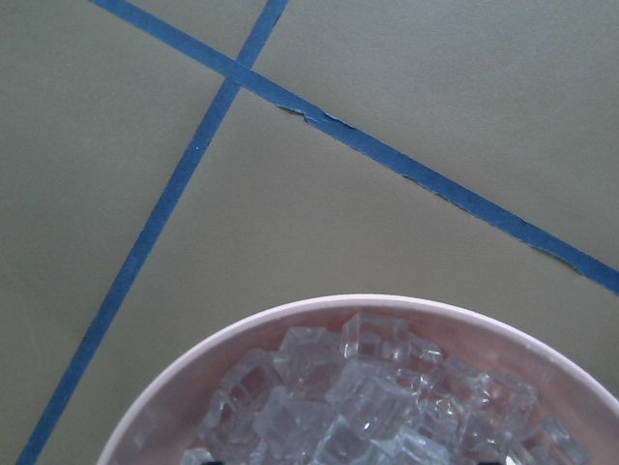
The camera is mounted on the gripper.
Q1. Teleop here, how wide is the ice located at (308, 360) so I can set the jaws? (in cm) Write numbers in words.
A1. Three centimetres

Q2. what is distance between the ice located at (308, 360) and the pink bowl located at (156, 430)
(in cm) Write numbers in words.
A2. Six centimetres

